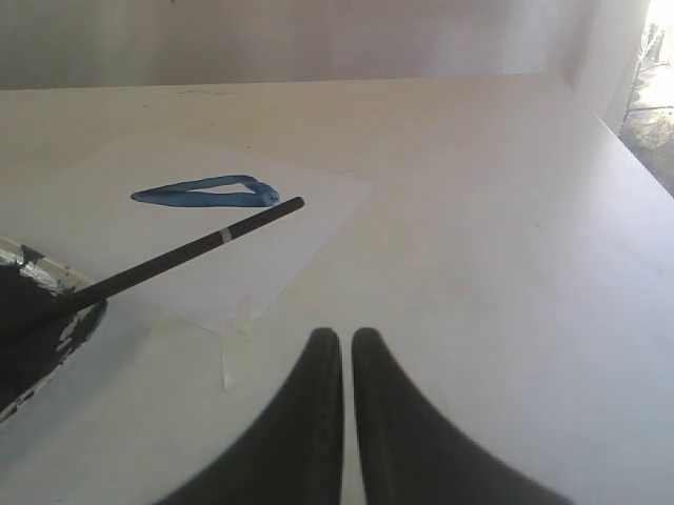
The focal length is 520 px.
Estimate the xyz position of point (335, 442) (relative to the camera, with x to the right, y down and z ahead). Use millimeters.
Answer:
(0, 38, 94)

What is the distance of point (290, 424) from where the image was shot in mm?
79

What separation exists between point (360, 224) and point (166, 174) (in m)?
0.21

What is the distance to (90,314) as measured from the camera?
1.066 ft

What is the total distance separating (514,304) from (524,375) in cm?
5.9

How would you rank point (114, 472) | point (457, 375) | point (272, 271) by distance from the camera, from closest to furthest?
point (114, 472)
point (457, 375)
point (272, 271)

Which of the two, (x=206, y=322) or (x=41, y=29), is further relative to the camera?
(x=41, y=29)

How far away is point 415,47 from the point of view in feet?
2.50

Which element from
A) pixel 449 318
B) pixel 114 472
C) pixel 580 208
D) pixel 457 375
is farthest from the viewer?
pixel 580 208

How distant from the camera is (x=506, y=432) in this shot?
275 mm

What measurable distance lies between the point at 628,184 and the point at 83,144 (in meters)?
0.56

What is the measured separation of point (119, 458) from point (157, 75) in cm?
66.8

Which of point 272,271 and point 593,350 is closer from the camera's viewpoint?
point 593,350

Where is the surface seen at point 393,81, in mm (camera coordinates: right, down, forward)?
(77, -201, 701)

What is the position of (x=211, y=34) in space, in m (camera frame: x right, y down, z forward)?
(-0.184, -0.289, 0.769)

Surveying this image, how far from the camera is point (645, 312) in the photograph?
33.9cm

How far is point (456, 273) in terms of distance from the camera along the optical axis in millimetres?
379

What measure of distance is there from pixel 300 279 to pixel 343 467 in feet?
0.48

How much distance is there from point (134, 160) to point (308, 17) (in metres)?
0.35

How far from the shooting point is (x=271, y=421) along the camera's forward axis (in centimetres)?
8.1

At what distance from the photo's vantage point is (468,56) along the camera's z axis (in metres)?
0.76

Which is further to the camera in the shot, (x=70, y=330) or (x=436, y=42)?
(x=436, y=42)

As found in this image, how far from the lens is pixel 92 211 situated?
467 mm
